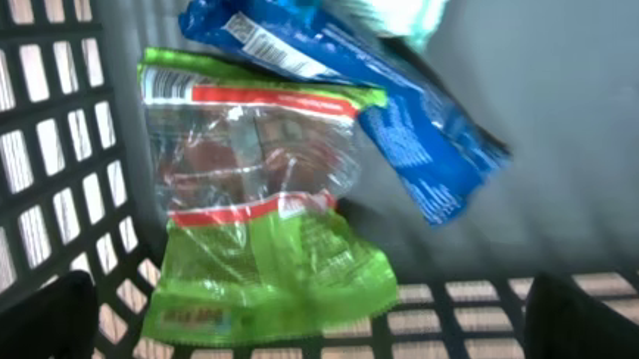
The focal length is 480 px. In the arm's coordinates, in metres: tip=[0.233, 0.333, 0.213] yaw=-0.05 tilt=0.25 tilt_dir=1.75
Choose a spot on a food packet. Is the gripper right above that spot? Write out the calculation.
Food packet: pixel (274, 275)
Going straight down, the gripper lands at: (318, 136)
Offset right in the image ≈ -0.021 m
Offset up in the image ≈ -0.075 m
Image right, in the arm's axes = (cos(yaw), sin(yaw)) = (cos(-0.05), sin(-0.05)) = (0.999, -0.050)
Image up, in the arm's axes = (-sin(yaw), cos(yaw)) = (0.050, 0.999)
Move = offset right · image right + offset up · image up = -0.021 · (0.999, -0.050) + (-0.075) · (0.050, 0.999) = (-0.025, -0.074) m
Goal = tip + move = (0.233, 0.333) + (-0.025, -0.074) = (0.208, 0.259) m
Length of the move = √((-0.025)² + (-0.074)²) = 0.078 m
Lined up (within 0.02 m)? 0.078 ≥ 0.02, so no
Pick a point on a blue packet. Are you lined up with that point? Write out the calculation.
Blue packet: pixel (261, 16)
Going straight down, the gripper lands at: (318, 136)
Offset right in the image ≈ -0.026 m
Offset up in the image ≈ 0.057 m
Image right, in the arm's axes = (cos(yaw), sin(yaw)) = (cos(-0.05), sin(-0.05)) = (0.999, -0.050)
Image up, in the arm's axes = (-sin(yaw), cos(yaw)) = (0.050, 0.999)
Move = offset right · image right + offset up · image up = -0.026 · (0.999, -0.050) + 0.057 · (0.050, 0.999) = (-0.023, 0.058) m
Goal = tip + move = (0.233, 0.333) + (-0.023, 0.058) = (0.210, 0.391) m
Length of the move = √((-0.023)² + 0.058²) = 0.062 m
Lined up (within 0.02 m)? 0.062 ≥ 0.02, so no
